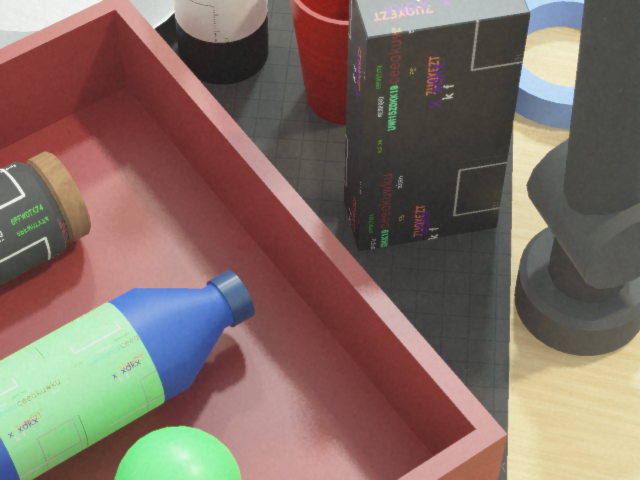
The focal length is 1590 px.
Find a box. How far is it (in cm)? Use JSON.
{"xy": [429, 115], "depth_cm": 86.9}
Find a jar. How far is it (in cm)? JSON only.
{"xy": [38, 213], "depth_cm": 90.7}
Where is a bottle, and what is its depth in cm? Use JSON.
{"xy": [109, 369], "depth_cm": 83.8}
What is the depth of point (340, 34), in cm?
93.7
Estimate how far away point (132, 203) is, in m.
0.977
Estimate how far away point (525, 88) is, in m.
1.006
